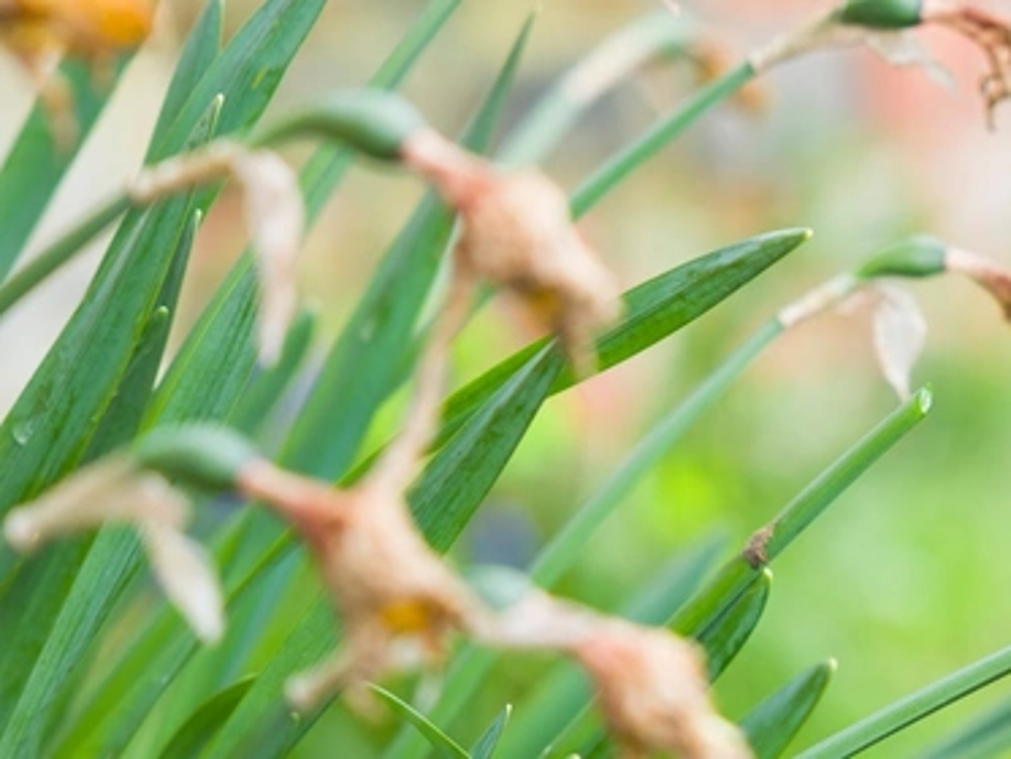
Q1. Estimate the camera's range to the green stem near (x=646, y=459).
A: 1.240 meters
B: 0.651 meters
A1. B

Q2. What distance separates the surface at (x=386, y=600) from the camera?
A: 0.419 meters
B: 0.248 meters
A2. A

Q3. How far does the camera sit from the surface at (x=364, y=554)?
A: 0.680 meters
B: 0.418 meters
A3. B

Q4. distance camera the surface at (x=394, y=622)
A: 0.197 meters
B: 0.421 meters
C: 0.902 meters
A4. B

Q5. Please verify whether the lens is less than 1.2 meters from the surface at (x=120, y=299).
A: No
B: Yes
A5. B

